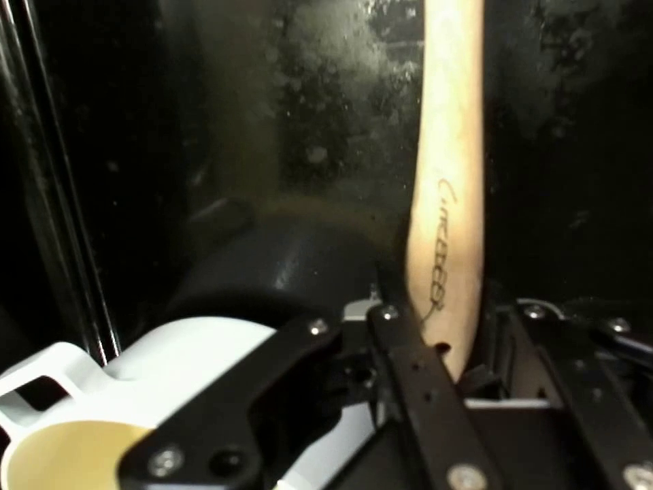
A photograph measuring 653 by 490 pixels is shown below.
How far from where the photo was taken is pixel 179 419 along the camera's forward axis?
0.299ft

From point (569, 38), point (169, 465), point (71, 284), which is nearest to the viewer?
point (169, 465)

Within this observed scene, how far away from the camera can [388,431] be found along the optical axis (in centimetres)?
9.0

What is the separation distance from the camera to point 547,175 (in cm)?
25.6

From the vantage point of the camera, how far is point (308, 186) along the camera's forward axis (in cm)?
29.9

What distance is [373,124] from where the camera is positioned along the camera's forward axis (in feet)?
0.884

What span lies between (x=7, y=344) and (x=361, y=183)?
0.874 feet

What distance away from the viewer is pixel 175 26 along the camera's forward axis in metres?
0.273

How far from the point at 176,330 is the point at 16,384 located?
0.094m

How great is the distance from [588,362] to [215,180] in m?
0.258

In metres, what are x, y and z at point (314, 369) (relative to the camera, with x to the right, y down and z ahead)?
(-0.003, 0.028, 0.111)

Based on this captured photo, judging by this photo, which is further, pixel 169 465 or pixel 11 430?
pixel 11 430

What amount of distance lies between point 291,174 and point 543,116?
0.463ft

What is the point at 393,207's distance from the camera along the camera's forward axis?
0.954 feet

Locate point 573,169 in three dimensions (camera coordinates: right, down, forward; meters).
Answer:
(0.127, -0.039, 0.252)

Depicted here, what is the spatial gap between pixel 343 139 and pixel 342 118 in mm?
12

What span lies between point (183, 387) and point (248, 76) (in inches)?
6.80

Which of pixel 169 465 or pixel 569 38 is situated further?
pixel 569 38

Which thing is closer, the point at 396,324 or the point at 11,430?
the point at 396,324

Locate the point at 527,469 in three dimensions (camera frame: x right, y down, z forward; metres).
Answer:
(0.032, 0.036, 0.079)

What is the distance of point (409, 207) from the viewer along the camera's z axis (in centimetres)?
28.8

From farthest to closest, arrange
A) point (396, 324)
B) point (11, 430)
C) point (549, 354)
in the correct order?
point (11, 430) → point (396, 324) → point (549, 354)

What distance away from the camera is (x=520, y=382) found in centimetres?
12.3
